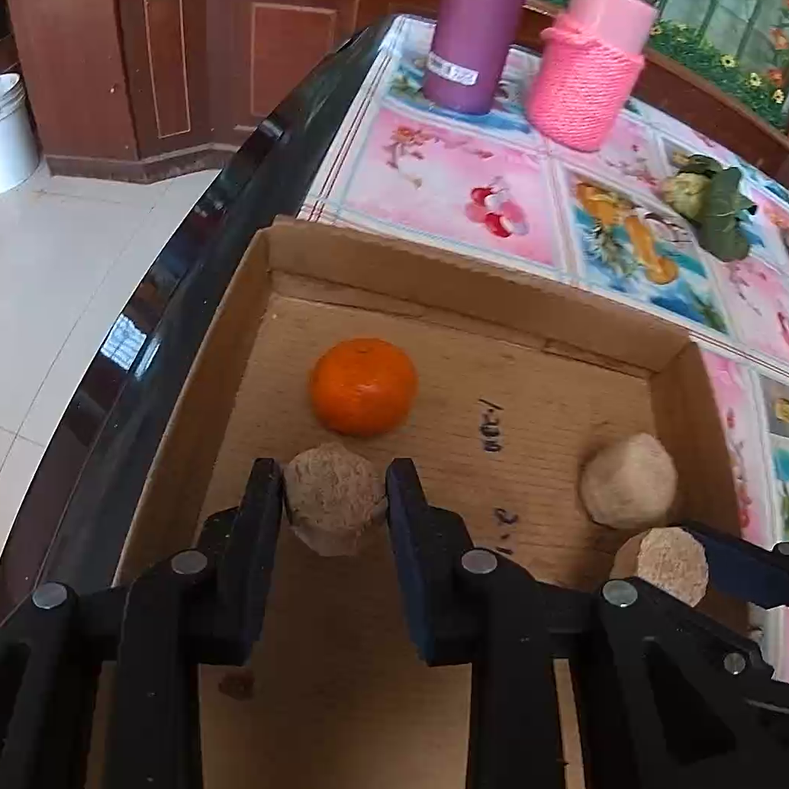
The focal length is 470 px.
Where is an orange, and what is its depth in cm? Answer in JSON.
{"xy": [362, 384], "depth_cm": 14.9}
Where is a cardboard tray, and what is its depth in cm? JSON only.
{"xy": [491, 293], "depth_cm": 18.3}
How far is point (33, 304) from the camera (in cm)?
108.3
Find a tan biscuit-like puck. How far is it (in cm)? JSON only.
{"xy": [334, 506], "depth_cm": 11.1}
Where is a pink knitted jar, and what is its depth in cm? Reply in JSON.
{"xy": [594, 48], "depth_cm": 25.3}
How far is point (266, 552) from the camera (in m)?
0.09
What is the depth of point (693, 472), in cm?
15.6
